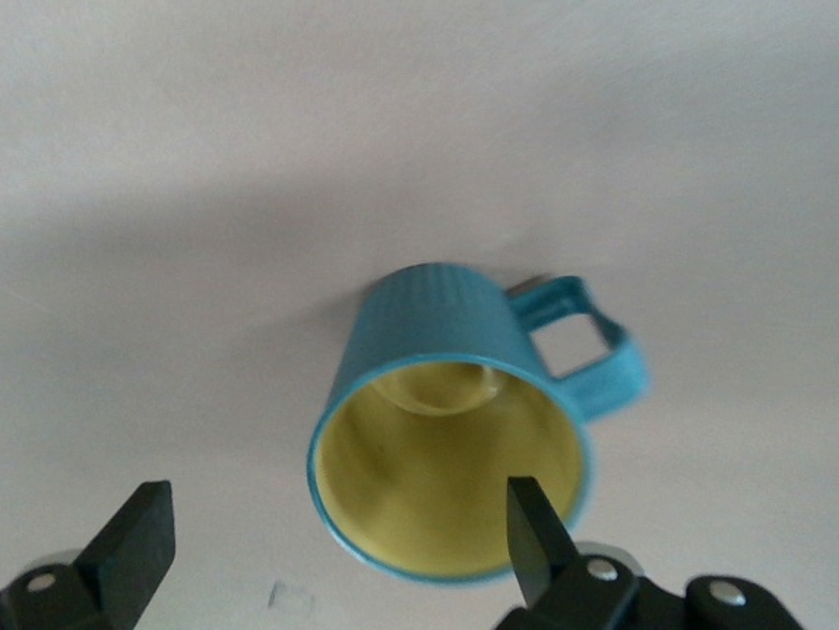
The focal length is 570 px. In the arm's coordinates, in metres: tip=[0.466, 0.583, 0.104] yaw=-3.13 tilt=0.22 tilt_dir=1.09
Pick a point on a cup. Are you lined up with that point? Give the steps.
Cup: at (455, 434)
Going straight down, the gripper lands at: (376, 339)
Error right in the image: about 0.037 m
Error up in the image: about -0.032 m
Image right, in the arm's axes = (cos(yaw), sin(yaw)) = (cos(-3.13), sin(-3.13)) = (-1.000, -0.012)
Image up, in the arm's axes = (-sin(yaw), cos(yaw)) = (0.012, -1.000)
Move = error right * image right + error up * image up = 0.037 * (-1.000, -0.012) + (-0.032) * (0.012, -1.000) = (-0.037, 0.032) m
New position = tip + move = (0.466, 0.583) + (-0.037, 0.032) = (0.429, 0.615) m
Distance to move = sqrt((-0.037)^2 + 0.032^2) = 0.049 m
Lined up (within 0.02 m)? 0.049 >= 0.02, so no
